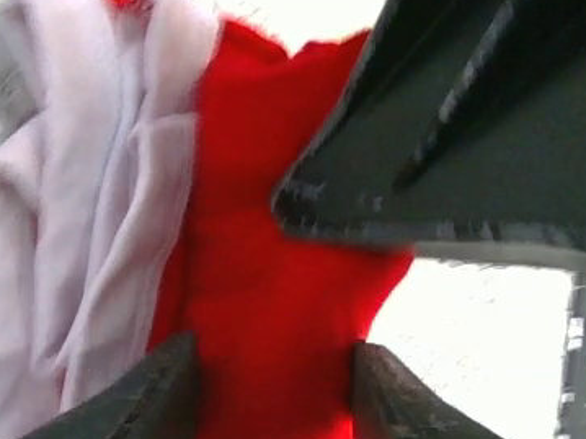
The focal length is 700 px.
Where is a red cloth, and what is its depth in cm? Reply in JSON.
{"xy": [261, 265], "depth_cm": 14.9}
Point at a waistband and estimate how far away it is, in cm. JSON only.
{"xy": [84, 199], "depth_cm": 15.2}
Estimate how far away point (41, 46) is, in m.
0.147
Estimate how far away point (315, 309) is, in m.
0.146
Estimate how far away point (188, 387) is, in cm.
12.8
